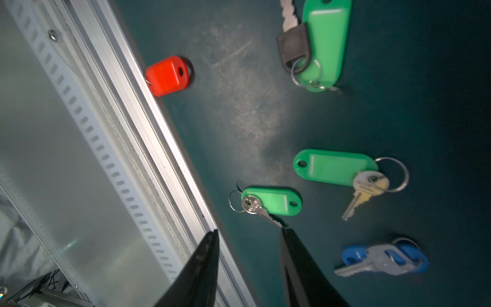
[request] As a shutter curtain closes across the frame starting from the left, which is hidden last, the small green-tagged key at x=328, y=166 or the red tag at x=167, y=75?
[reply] The small green-tagged key.
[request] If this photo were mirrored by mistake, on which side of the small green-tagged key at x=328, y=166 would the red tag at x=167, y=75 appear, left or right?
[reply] Right.
